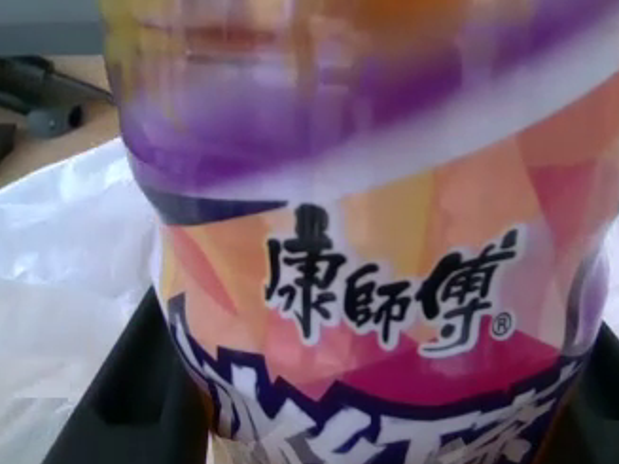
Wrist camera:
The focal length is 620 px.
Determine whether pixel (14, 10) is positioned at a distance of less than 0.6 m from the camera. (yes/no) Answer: Yes.
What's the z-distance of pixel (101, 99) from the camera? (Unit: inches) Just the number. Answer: 20.0
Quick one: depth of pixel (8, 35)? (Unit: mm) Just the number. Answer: 306
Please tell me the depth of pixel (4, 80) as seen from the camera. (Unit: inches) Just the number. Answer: 19.8
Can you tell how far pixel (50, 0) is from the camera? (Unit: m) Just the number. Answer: 0.298
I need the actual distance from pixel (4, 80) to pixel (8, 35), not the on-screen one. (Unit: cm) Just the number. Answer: 22.0
